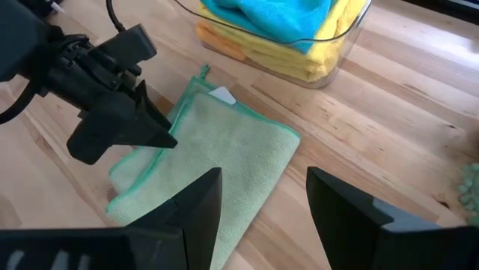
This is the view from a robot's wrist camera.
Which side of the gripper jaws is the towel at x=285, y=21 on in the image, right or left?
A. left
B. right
B. right
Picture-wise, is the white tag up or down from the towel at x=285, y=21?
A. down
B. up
A. down
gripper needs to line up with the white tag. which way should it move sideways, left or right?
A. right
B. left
B. left
